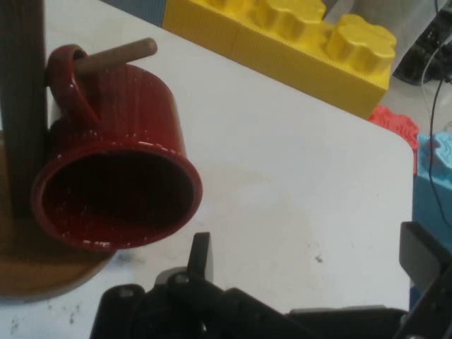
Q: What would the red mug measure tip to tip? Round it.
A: roughly 13 centimetres
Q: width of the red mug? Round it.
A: roughly 8 centimetres
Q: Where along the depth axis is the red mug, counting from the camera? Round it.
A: roughly 33 centimetres
